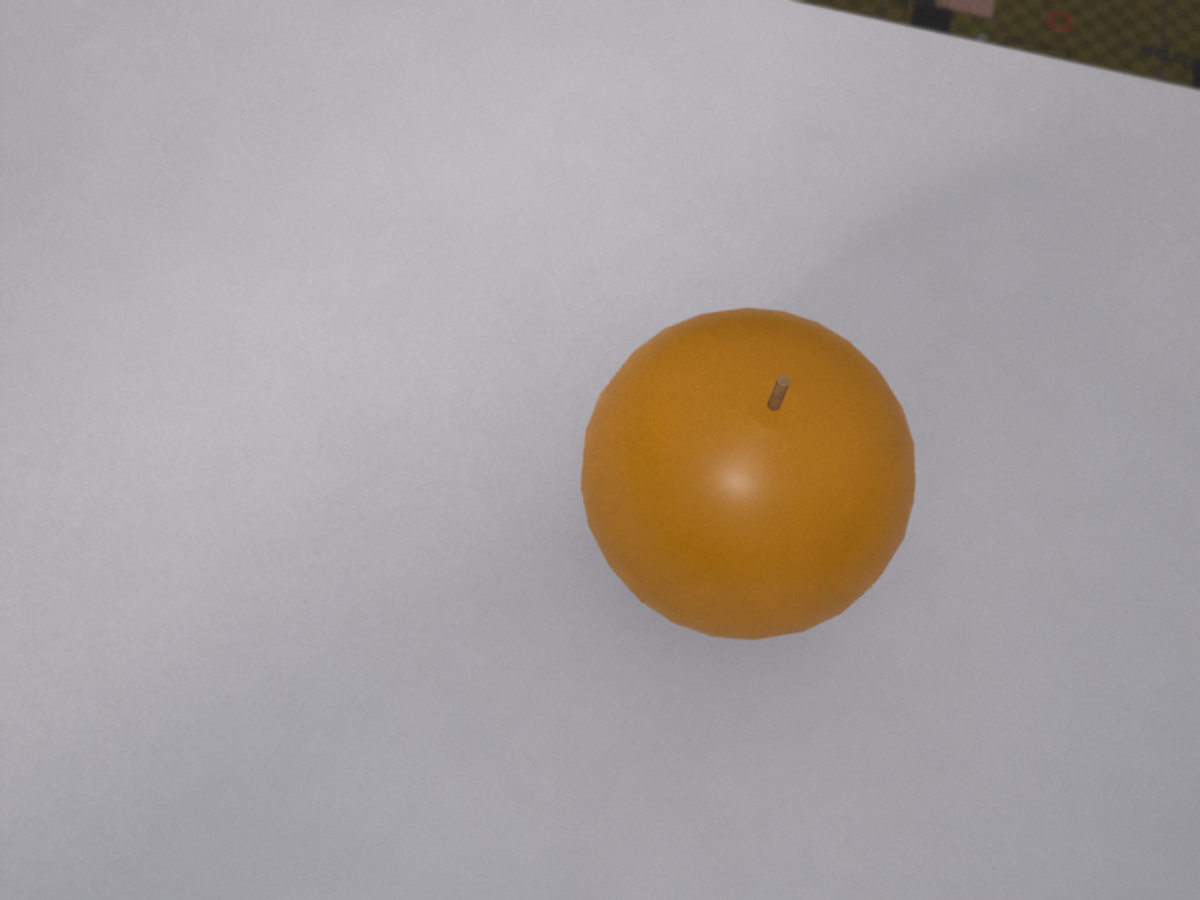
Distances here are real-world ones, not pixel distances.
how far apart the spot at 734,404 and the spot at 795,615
0.045m.
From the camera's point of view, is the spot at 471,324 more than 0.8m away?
No.
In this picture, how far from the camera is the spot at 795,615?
0.254m.
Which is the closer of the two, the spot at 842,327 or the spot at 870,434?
The spot at 870,434.
